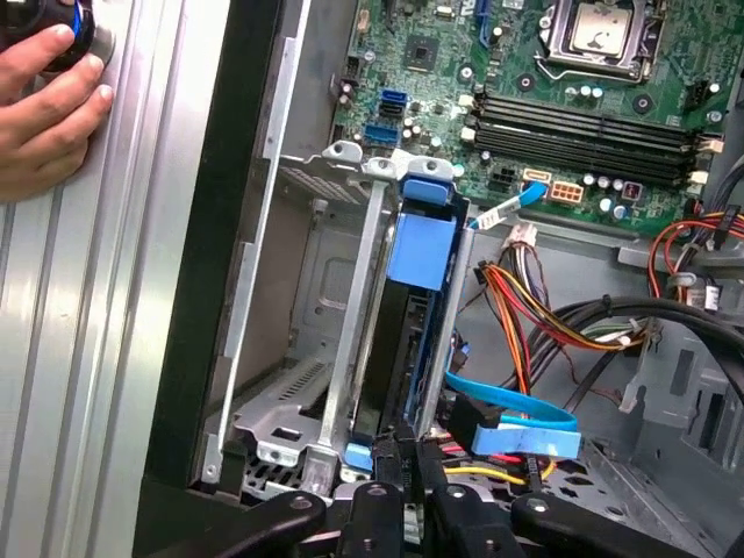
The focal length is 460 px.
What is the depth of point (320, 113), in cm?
29.0
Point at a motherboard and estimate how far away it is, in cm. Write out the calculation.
Location: (593, 99)
Edges: (335, 117), (724, 117)
Span in pixels = 724 - 335 = 389 px
True span: about 24.9 cm
Depth = focal length * true span / span in pixels = 460 * 24.9 / 389 = 29.4 cm
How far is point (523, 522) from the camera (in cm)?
10.4
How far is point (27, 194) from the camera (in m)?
0.36
